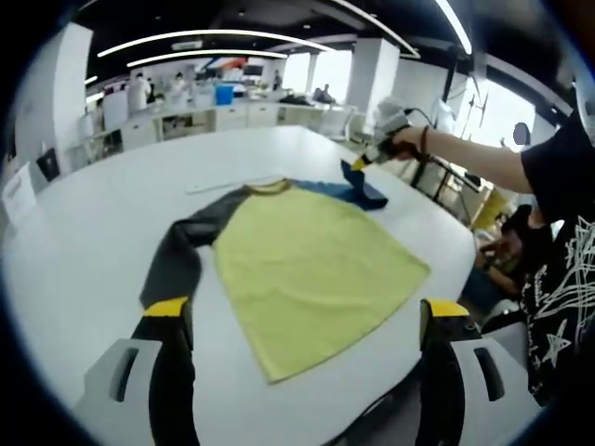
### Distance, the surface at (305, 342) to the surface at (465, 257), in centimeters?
Roughly 47.4 centimeters in a straight line.

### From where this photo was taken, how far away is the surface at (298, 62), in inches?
About 205.3 inches.

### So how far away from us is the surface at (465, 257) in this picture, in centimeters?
Close to 39.9 centimeters.

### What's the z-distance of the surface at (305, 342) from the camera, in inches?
I'd estimate 8.8 inches.

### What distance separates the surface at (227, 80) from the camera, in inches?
I'd say 182.5 inches.

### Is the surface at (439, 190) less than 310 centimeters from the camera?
yes

